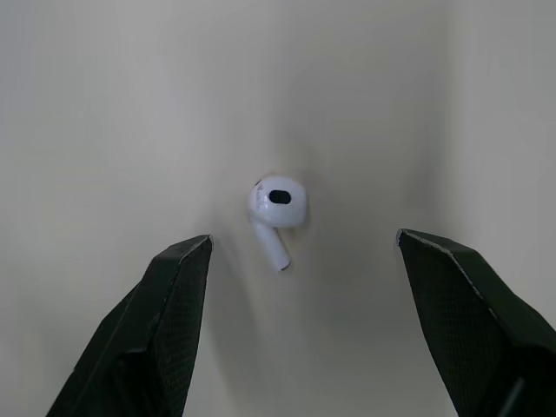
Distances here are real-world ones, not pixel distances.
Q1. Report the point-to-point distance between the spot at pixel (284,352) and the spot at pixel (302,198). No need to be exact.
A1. 5 centimetres

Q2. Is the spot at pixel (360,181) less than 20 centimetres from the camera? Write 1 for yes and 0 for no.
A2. 1

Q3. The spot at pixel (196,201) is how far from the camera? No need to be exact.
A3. 10 centimetres

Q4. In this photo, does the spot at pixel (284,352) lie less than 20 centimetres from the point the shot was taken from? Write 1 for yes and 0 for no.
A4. 1

